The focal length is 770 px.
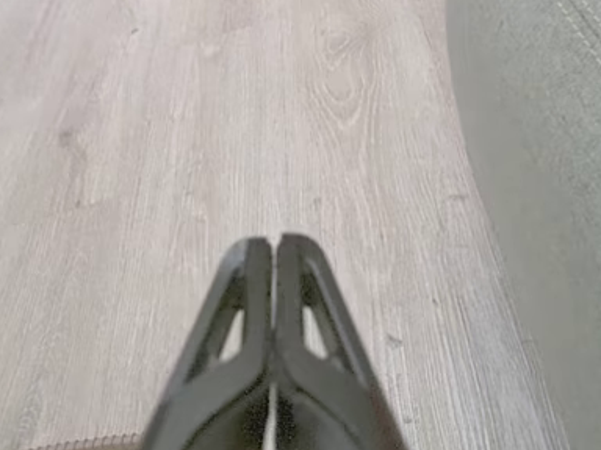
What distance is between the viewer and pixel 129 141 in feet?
3.282

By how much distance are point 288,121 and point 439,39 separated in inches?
8.39

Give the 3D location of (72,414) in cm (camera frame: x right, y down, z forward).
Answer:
(-20.7, 17.2, 72.7)

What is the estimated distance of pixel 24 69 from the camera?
1.237 m

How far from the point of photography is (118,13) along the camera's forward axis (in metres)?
1.274

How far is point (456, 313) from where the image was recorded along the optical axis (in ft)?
2.217

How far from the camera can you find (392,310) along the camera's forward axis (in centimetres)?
69.8

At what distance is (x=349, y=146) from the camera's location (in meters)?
0.862

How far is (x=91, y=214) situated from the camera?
0.918 metres

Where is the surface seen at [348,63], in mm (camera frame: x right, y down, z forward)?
(60, -202, 971)

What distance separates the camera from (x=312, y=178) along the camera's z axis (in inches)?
33.21

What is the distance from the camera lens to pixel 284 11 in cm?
110.7

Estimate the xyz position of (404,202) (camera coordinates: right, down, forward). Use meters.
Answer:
(0.102, -0.022, 0.778)
